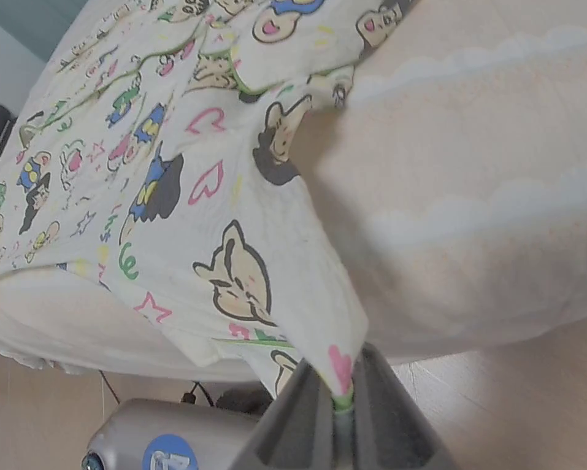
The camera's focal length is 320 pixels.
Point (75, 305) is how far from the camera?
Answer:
Point (75, 305) sits about 21.6 cm away.
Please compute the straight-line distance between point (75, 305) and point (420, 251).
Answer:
They're about 23.7 cm apart.
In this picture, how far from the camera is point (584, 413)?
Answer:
That's 33.4 cm.
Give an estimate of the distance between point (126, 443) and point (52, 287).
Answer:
27.8 cm
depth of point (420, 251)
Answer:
12.6 cm or so.
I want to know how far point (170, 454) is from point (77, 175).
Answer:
Roughly 32.9 cm.
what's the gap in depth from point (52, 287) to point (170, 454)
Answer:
by 11.2 cm
